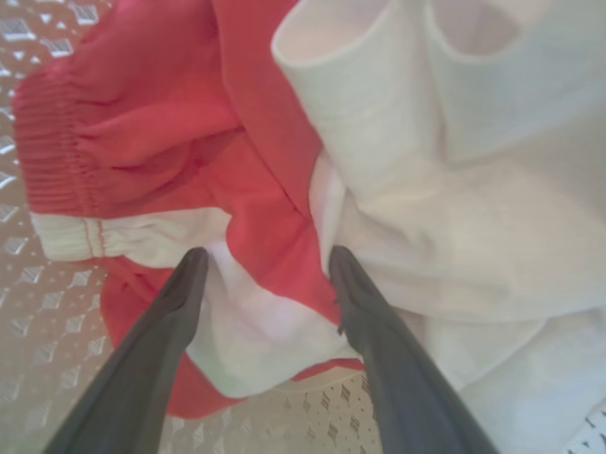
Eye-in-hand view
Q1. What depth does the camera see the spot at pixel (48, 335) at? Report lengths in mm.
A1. 118 millimetres

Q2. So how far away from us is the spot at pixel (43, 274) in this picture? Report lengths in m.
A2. 0.118 metres

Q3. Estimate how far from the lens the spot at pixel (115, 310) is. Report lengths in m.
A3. 0.137 metres

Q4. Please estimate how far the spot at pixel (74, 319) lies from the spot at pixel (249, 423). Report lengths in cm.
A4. 10.7 centimetres

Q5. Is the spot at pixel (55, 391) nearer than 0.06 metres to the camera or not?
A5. nope

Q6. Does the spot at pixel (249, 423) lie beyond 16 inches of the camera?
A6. nope

